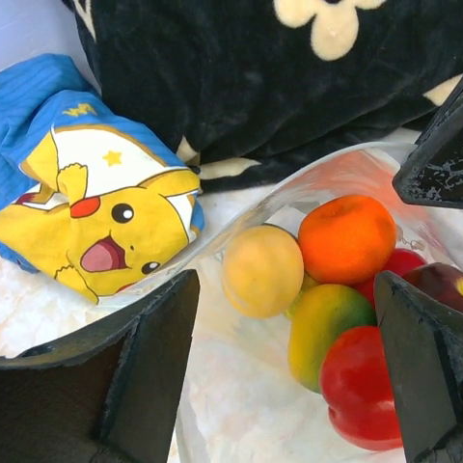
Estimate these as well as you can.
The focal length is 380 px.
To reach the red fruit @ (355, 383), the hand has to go right.
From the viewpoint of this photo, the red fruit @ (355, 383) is 0.188 meters away.
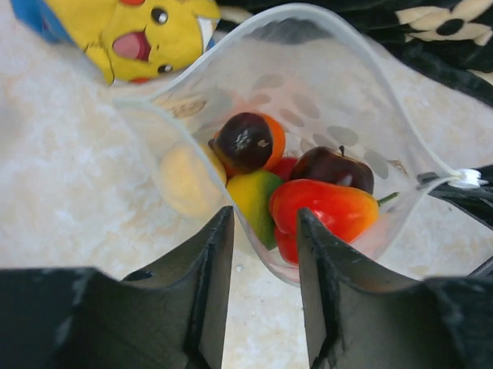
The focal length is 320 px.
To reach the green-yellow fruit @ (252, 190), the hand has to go left.
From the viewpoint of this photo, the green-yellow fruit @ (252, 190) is 0.268 meters away.
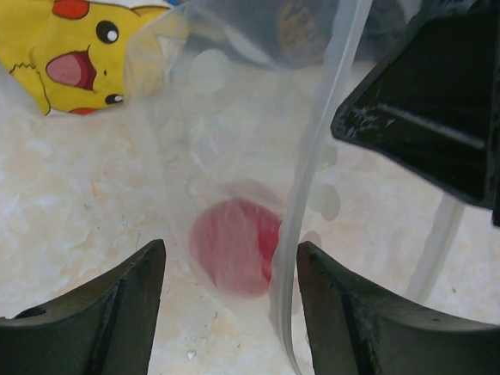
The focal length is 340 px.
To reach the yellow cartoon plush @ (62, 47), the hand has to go left.
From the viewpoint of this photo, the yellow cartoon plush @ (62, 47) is 0.281 meters away.
